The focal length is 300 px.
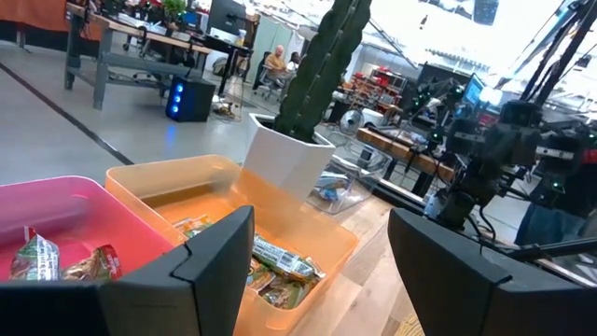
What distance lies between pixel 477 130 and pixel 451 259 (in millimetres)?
562

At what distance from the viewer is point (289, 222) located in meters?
0.438

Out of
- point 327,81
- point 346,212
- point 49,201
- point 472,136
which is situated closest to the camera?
point 49,201

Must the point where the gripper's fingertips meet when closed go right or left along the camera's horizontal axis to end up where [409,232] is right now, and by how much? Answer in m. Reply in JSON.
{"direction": "right", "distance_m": 0.022}

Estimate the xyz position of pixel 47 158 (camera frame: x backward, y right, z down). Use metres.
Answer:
(-1.864, -1.585, -0.079)

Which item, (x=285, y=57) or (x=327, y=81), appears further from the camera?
(x=285, y=57)

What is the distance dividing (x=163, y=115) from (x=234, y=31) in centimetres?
129.1

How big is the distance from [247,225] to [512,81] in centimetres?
509.0

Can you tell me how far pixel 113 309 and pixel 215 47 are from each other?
382.8cm

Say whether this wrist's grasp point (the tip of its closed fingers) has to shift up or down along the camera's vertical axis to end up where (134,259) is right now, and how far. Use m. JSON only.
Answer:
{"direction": "down", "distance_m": 0.066}

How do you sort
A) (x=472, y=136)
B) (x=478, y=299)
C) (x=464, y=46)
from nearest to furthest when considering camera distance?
(x=478, y=299) < (x=472, y=136) < (x=464, y=46)

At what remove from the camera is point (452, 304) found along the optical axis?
70 millimetres

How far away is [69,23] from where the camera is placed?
9.642ft

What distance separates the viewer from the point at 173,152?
2537mm

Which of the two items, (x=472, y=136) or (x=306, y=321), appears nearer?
(x=306, y=321)

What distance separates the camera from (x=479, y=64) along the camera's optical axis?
166.00 inches

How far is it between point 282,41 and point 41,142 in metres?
3.472

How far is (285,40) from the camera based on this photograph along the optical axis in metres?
4.597

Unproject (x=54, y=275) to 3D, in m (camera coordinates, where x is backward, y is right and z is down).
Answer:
(-0.227, -0.187, 0.080)

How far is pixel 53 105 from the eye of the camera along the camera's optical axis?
259.4 cm

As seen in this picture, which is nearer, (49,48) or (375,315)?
(375,315)

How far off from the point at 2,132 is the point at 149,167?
94.06 inches

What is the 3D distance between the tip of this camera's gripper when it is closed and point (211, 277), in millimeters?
53

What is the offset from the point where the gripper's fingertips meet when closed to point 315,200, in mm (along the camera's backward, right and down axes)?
(-510, 20, 41)

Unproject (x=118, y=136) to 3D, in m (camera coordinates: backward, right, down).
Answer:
(-2.450, -1.495, -0.279)

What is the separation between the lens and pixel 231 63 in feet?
13.697

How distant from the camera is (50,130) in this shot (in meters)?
2.196
